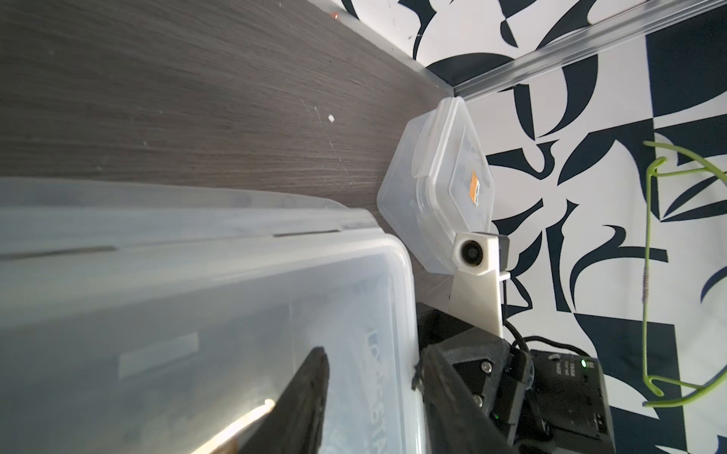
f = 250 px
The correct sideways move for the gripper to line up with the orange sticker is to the right.
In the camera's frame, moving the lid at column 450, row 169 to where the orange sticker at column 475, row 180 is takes 5.0 cm to the right, 0.4 cm down and 5.5 cm forward.
